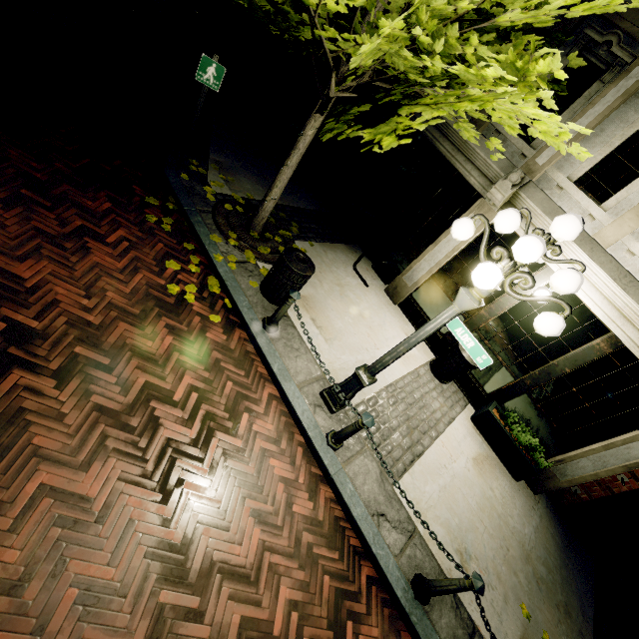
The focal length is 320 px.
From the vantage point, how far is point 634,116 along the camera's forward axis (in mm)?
5137

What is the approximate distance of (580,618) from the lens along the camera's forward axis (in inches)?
207

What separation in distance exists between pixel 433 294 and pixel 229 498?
6164 millimetres

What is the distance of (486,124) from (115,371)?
8019 millimetres

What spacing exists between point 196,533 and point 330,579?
5.32ft

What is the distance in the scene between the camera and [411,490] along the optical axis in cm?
481

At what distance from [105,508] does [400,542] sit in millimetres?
3477

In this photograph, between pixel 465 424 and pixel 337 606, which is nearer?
pixel 337 606

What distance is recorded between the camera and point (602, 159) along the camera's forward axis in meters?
5.44

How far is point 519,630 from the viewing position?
4.42 meters

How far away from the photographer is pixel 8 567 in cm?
235

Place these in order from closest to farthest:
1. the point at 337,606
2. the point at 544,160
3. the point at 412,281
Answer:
the point at 337,606 < the point at 544,160 < the point at 412,281

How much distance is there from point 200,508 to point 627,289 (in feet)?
22.7

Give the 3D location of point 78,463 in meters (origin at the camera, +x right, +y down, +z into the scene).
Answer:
(-2.20, 1.32, 2.92)

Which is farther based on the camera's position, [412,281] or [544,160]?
[412,281]

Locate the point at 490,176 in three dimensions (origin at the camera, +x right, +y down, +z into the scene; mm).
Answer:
(3496, -2925, 6523)

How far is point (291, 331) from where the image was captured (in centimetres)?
536

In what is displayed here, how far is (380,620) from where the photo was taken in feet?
11.8

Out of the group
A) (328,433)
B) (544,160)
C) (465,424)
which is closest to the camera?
(328,433)

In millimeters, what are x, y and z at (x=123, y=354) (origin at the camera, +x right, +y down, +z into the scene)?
(-2284, 413, 3719)

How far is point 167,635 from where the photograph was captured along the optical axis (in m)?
2.60

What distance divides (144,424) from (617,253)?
763 centimetres

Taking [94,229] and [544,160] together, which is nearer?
[94,229]
